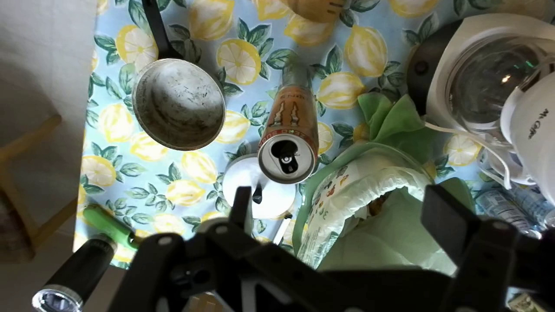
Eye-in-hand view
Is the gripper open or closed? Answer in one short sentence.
The gripper is open, with its two fingers spread apart.

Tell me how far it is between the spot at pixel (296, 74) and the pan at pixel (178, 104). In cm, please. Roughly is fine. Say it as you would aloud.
Twenty-five centimetres

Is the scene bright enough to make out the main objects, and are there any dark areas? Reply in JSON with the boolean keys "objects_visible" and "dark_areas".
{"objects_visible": true, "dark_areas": true}

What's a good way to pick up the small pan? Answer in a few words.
Grip it by its dark handle.

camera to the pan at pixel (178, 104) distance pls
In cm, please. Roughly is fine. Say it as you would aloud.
Sixty centimetres

